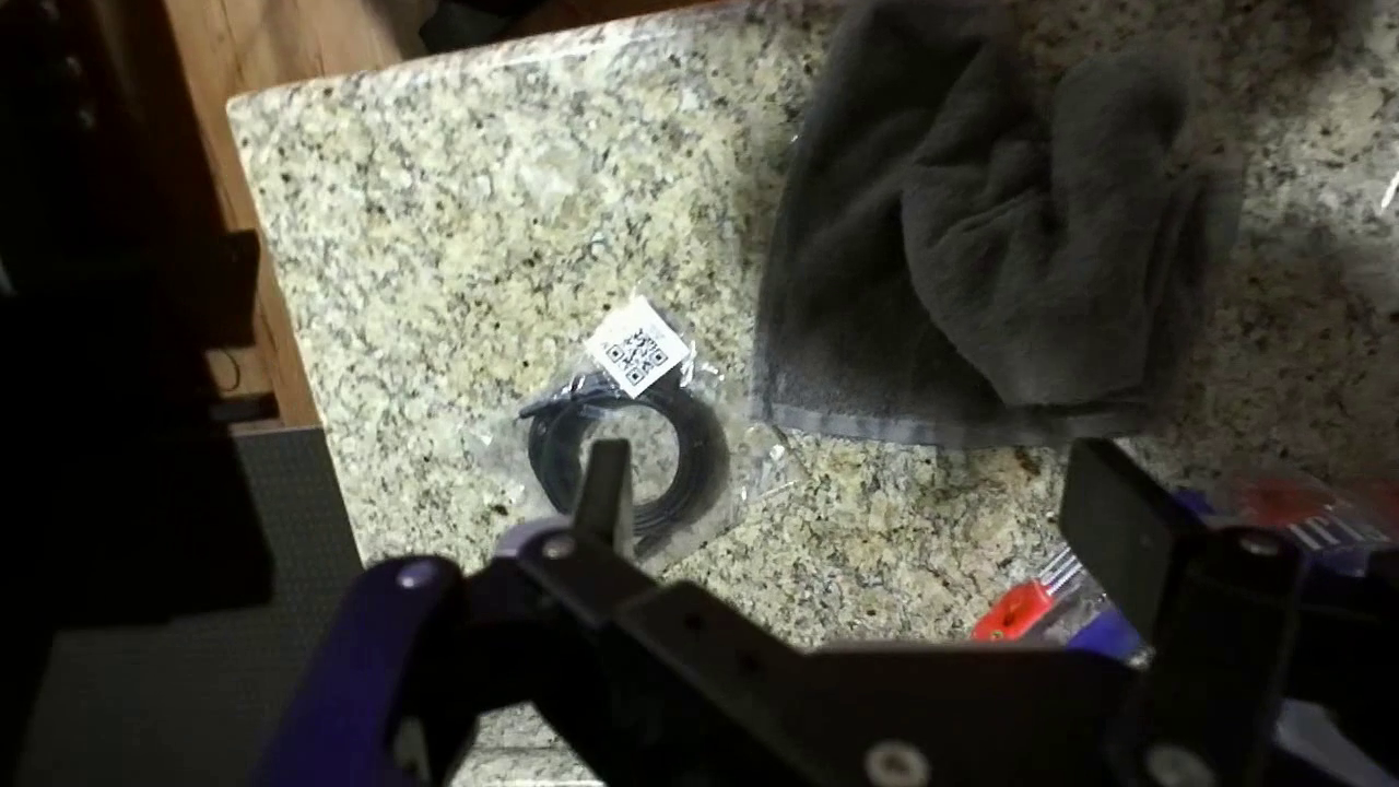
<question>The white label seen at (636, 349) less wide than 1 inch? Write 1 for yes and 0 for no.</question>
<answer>0</answer>
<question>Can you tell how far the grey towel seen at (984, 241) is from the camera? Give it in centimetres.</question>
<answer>Approximately 41.5 centimetres</answer>
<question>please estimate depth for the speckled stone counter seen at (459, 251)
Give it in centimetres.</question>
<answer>Approximately 55.3 centimetres</answer>
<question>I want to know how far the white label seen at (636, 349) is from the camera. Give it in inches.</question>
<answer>Approximately 21.2 inches</answer>
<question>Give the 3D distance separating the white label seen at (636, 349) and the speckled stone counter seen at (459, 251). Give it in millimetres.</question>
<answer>Approximately 142 millimetres</answer>
